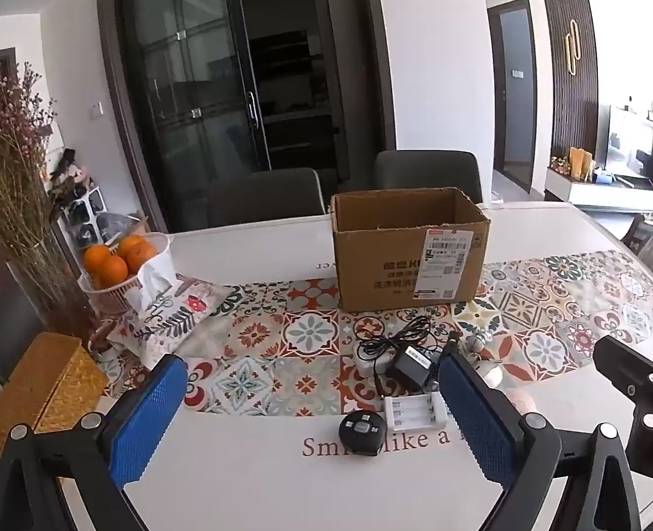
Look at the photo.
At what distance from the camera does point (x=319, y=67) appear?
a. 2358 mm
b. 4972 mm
a
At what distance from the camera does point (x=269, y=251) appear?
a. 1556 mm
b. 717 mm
b
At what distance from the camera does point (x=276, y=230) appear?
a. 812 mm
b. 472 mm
a
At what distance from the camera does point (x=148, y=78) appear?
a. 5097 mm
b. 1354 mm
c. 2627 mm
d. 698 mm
b
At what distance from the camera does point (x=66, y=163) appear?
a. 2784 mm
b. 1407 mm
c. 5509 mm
b
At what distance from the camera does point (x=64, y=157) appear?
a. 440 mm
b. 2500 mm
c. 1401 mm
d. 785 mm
c
